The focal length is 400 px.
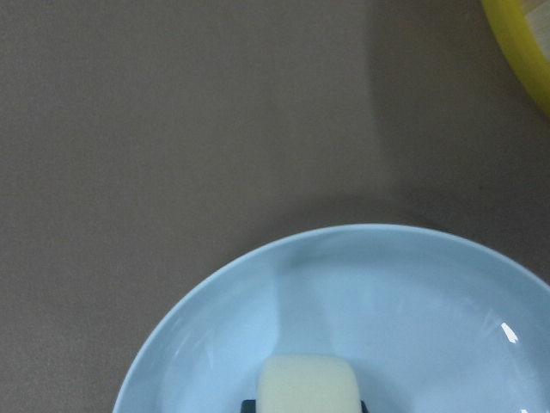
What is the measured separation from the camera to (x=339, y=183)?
5.95 inches

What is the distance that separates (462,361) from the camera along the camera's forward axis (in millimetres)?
150

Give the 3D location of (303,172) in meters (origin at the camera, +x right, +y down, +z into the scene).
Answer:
(0.011, -0.014, 0.151)

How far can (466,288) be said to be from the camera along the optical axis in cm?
14.4

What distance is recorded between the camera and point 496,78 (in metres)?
0.147

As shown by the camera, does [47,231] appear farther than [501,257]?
Yes

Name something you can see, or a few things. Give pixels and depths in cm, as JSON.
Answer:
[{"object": "small cream-white blocky bun", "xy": [309, 385], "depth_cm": 13.2}]

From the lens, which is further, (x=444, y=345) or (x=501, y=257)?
(x=444, y=345)

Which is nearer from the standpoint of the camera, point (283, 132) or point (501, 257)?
point (501, 257)

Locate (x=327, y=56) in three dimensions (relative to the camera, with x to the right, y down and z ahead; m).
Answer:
(0.019, -0.056, 0.148)

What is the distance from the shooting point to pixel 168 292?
0.156 m

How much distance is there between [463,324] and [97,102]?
160mm

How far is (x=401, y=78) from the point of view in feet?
0.485

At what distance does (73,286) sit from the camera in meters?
0.157

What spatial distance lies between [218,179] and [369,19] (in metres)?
0.081

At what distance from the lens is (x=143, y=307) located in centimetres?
15.7

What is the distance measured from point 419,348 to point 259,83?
4.58 inches

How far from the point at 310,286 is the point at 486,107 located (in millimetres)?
93
